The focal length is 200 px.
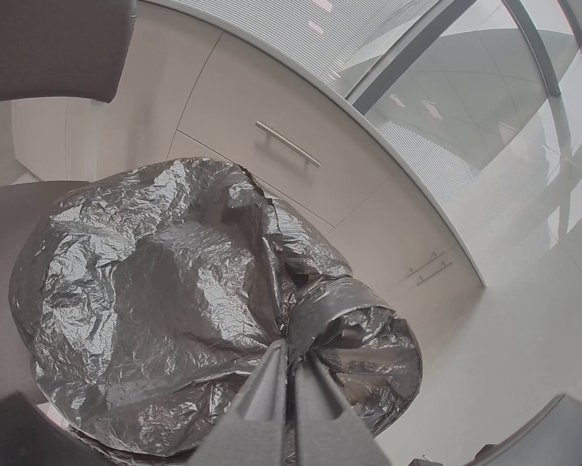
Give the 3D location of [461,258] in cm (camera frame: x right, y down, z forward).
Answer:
(60.3, 8.4, 56.8)

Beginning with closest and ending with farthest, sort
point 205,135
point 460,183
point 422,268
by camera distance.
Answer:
point 205,135 < point 422,268 < point 460,183

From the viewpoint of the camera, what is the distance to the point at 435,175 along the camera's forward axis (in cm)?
90.2

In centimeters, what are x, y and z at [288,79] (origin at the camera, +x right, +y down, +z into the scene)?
(-0.3, -27.9, 30.7)

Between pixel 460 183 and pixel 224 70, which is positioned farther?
pixel 460 183

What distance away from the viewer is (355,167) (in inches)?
16.16

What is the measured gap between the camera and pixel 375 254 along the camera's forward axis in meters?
0.573

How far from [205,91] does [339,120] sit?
26.9cm

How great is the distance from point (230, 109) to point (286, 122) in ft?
0.379

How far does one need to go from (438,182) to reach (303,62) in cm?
89.3

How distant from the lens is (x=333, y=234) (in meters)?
0.538

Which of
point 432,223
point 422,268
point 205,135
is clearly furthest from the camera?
point 422,268

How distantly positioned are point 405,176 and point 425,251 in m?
0.285

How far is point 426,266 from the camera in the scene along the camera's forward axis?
1.966ft

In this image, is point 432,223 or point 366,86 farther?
point 366,86

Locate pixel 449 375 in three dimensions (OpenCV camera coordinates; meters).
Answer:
(0.692, 0.607, 0.587)

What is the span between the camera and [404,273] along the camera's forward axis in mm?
626

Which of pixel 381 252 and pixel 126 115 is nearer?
pixel 126 115

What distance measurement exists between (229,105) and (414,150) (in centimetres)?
87.7

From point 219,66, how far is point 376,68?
617mm

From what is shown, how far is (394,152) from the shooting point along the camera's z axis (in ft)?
1.231

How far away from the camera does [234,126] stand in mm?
368

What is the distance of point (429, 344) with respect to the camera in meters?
0.748
